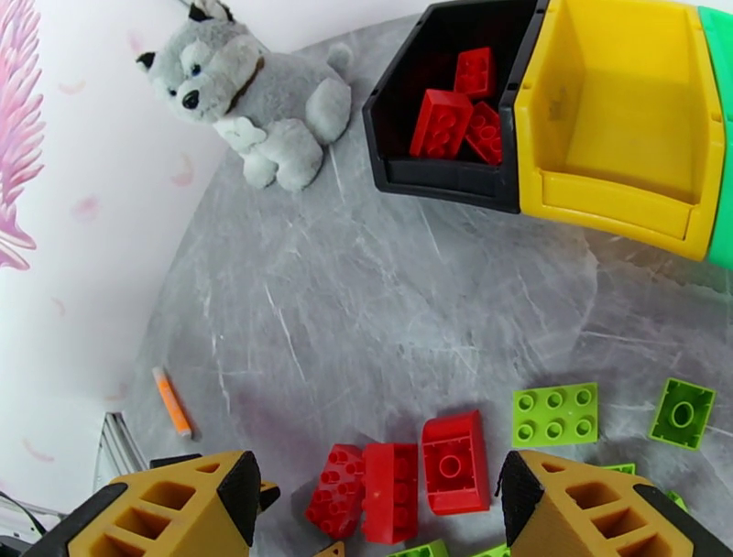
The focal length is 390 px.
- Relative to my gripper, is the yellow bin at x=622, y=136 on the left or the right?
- right
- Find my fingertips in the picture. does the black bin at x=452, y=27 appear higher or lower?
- higher
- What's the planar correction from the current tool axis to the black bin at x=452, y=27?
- 6.5 centimeters to the right, 15.5 centimeters up
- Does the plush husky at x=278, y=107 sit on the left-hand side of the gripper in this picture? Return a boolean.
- true
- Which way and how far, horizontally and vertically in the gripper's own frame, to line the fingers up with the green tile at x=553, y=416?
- 8.9 centimeters to the right, 5.9 centimeters down
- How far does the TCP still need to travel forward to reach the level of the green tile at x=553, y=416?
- 6.7 centimeters
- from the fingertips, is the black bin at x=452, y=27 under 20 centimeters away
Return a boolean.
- false
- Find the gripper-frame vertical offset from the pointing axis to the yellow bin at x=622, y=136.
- 7.6 centimeters up
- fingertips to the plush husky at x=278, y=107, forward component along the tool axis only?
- 32.0 centimeters
